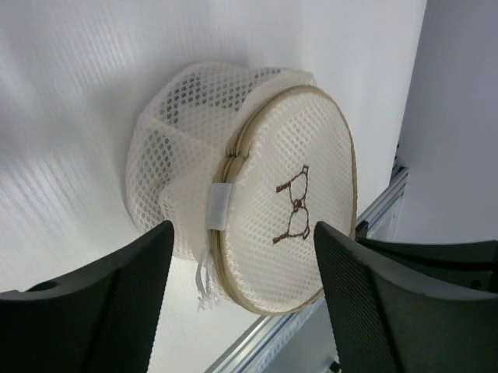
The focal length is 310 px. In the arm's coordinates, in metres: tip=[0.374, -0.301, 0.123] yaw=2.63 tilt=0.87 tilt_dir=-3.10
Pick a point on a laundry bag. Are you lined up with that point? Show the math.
Laundry bag: pixel (257, 202)
Going straight down, the gripper lands at: (221, 213)
Error right in the picture ≈ 0.025 m
Error up in the picture ≈ -0.002 m
Picture right, in the arm's axes = (cos(yaw), sin(yaw)) = (cos(2.63), sin(2.63)) = (-0.872, 0.490)
Picture up, in the arm's axes = (-sin(yaw), cos(yaw)) = (-0.490, -0.872)
Move = error right · picture right + error up · picture up = 0.025 · (-0.872, 0.490) + (-0.002) · (-0.490, -0.872) = (-0.021, 0.014) m
New position = tip + move = (0.374, -0.301) + (-0.021, 0.014) = (0.353, -0.287) m
Length of the move = √((-0.021)² + 0.014²) = 0.025 m
Lined up (within 0.02 m)? 0.025 ≥ 0.02, so no
